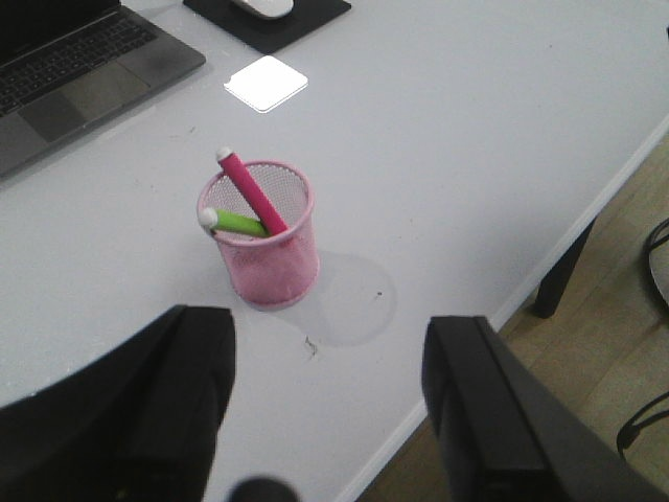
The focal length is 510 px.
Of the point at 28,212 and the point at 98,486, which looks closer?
the point at 98,486

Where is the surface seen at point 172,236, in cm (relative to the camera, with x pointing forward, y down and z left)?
(50.0, 0.9, 15.8)

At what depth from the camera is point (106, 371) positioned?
0.085 meters

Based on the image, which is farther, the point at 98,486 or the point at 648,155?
the point at 648,155

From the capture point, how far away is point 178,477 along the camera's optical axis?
0.076m

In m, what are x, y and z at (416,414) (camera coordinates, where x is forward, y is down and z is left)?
(0.386, 0.140, -0.061)

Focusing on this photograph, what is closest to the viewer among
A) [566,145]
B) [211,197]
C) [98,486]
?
[98,486]

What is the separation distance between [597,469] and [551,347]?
1.243 m

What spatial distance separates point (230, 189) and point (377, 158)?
0.631ft

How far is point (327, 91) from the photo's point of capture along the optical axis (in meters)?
0.623

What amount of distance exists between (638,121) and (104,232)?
0.573m

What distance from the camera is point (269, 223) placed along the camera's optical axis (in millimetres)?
421

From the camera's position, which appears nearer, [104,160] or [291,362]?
[291,362]

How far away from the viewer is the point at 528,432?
0.258 ft

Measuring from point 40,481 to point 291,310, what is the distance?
15.10 inches

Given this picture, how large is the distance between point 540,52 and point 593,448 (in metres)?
0.664

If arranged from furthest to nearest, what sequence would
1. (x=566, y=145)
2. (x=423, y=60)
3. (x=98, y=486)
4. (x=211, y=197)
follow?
(x=423, y=60), (x=566, y=145), (x=211, y=197), (x=98, y=486)

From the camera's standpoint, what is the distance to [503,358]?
0.097 m

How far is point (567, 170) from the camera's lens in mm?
525

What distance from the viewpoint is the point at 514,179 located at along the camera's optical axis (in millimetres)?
521

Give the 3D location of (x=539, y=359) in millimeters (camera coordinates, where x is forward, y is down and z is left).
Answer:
(1180, 300, -468)

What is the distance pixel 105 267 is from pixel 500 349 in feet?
1.496

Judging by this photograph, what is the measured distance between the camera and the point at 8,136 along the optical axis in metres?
0.591
